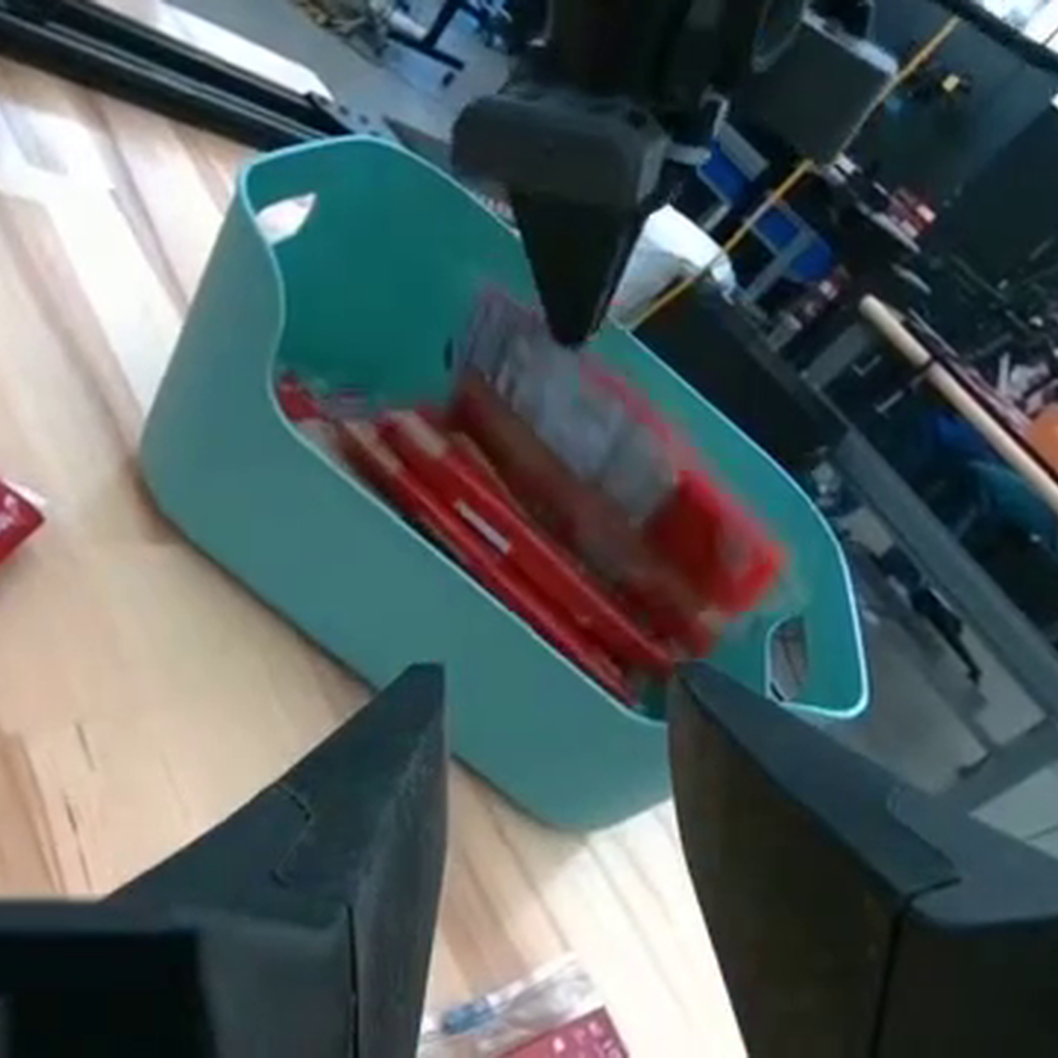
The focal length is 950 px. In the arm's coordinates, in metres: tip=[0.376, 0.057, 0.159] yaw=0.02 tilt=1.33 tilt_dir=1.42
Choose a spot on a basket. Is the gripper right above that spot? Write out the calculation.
Basket: at (339, 304)
Spot straight below the gripper: below the picture
Gap right in the picture ≈ -0.005 m
Gap up in the picture ≈ 0.335 m
Picture right, in the arm's axes = (cos(yaw), sin(yaw)) = (cos(0.02), sin(0.02)) = (1.000, 0.020)
Picture up, in the arm's axes = (-sin(yaw), cos(yaw)) = (-0.020, 1.000)
Move = gap right * picture right + gap up * picture up = -0.005 * (1.000, 0.020) + 0.335 * (-0.020, 1.000) = (-0.012, 0.335) m
New position = tip + move = (0.376, 0.057) + (-0.012, 0.335) = (0.364, 0.392) m
Length of the move = sqrt((-0.012)^2 + 0.335^2) = 0.335 m
Lined up (within 0.02 m)? 0.335 >= 0.02, so no
